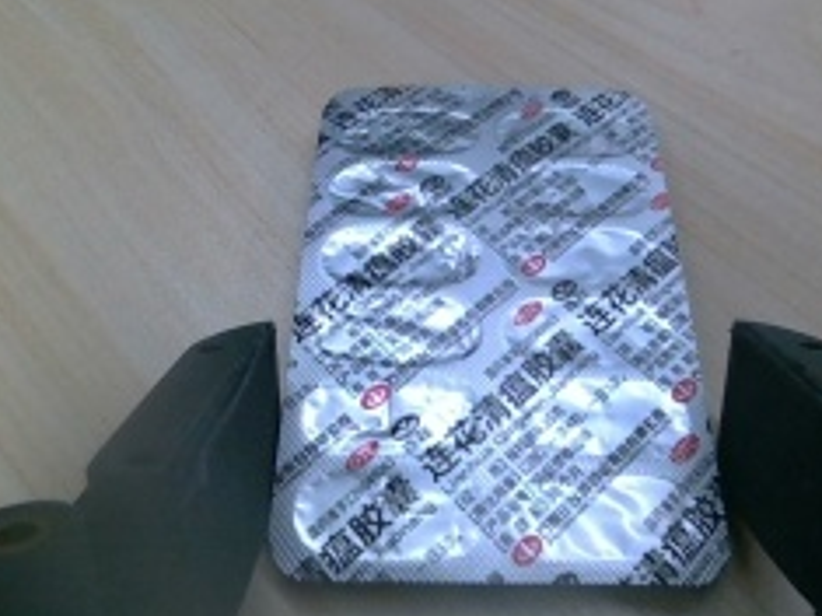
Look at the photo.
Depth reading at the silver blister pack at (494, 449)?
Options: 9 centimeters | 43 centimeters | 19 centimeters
9 centimeters
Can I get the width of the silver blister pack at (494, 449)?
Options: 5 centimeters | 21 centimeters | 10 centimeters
5 centimeters
